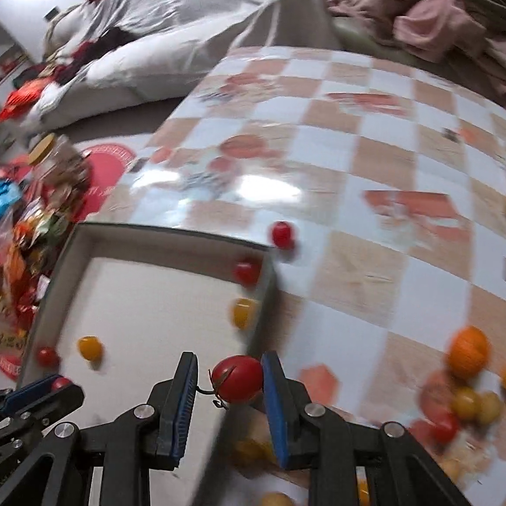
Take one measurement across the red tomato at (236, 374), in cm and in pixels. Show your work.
True size ~ 2.1 cm
Edge pixels: (236, 355), (236, 403)
Size in the image = 403 - 355 = 48 px
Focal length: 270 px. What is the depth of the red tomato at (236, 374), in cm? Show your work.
Distance from the camera = focal length * true size / size in the image = 270 * 2.1 / 48 = 11.8 cm
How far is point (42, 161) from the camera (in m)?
0.512
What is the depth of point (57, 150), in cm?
52.3
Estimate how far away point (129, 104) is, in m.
1.196
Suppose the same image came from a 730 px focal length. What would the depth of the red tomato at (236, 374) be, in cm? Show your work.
Distance from the camera = focal length * true size / size in the image = 730 * 2.1 / 48 = 31.9 cm
